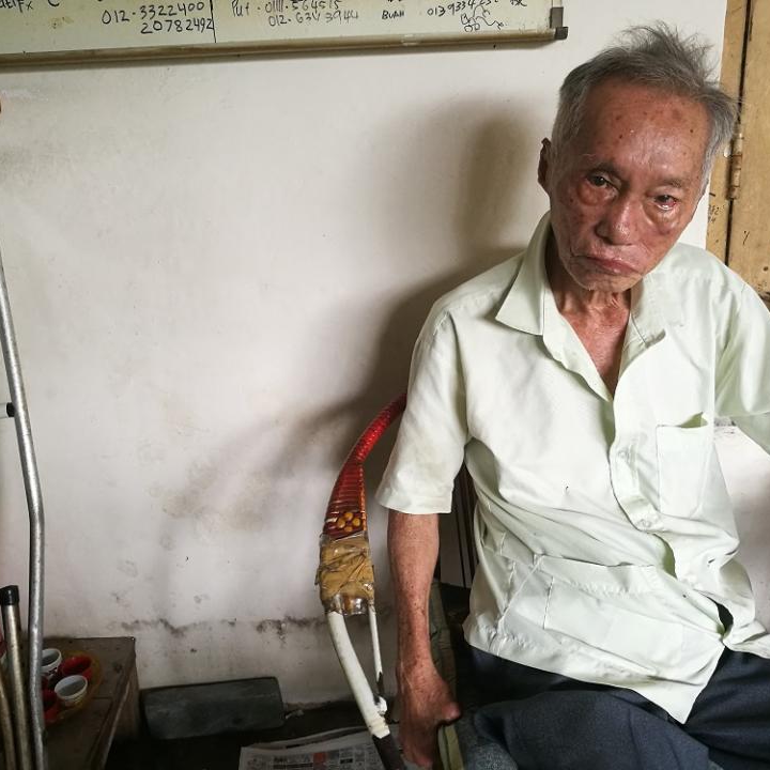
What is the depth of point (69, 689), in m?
1.507
